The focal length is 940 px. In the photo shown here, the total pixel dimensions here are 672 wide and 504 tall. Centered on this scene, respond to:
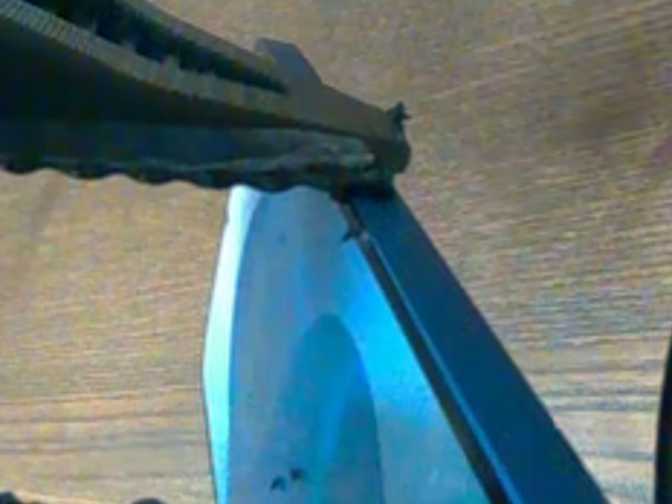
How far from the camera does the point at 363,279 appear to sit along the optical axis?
0.099m

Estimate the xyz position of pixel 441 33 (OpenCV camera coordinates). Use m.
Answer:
(0.028, -0.057, 0.241)

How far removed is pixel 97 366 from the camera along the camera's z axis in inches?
13.87

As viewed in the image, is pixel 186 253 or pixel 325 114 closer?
pixel 325 114

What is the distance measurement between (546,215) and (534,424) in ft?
0.497

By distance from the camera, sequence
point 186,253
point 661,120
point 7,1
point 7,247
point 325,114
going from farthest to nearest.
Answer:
point 7,247 > point 186,253 > point 661,120 > point 325,114 > point 7,1

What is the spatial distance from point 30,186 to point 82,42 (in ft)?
1.039

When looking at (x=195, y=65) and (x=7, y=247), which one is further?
(x=7, y=247)

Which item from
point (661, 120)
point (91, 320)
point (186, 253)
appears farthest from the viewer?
point (91, 320)

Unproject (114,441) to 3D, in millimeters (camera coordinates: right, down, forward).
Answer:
(-79, 68, 342)

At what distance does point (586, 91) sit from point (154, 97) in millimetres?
143

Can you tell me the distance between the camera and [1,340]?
1.323 feet

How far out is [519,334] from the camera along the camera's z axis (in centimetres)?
22.4

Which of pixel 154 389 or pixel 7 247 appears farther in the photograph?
pixel 7 247

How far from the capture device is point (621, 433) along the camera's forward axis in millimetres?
206

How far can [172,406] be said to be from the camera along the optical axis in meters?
0.319

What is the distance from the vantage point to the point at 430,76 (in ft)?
0.801

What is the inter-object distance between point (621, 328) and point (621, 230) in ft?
0.071

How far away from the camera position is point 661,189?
0.200 meters

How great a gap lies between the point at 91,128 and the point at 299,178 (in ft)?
0.080

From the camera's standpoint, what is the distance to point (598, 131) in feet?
0.690

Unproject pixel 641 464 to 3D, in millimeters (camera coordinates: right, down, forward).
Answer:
(66, 46, 203)
